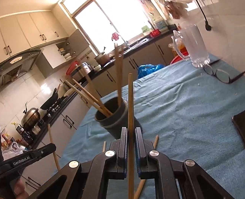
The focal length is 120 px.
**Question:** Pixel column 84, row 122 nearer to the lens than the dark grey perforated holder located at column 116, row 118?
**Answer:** No

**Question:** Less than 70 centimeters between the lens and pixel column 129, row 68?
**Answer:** No

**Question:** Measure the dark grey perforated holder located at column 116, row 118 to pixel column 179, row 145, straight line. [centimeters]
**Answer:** Approximately 14 centimeters

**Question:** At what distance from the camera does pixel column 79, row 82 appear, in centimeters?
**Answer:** Approximately 172 centimeters

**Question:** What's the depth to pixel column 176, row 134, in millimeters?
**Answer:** Approximately 219 millimeters

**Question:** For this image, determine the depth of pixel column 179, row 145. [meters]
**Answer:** Approximately 0.19 meters

